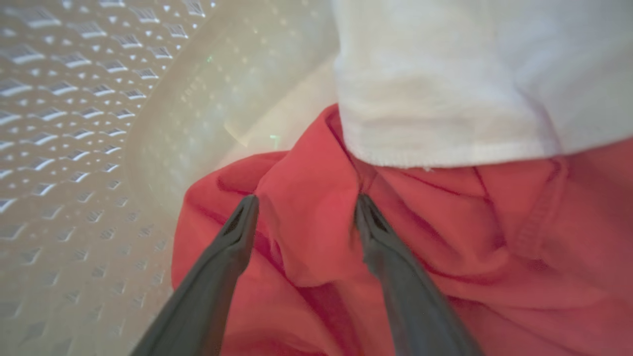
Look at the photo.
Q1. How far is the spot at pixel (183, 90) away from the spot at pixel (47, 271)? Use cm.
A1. 10cm.

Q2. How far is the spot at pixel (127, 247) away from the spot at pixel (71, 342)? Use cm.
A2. 5cm.

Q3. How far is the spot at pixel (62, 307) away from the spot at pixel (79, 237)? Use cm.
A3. 3cm.

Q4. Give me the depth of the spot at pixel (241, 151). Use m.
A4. 0.14m.

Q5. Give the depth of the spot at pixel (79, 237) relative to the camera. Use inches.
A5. 4in.

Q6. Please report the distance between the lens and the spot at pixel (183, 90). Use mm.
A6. 123mm.

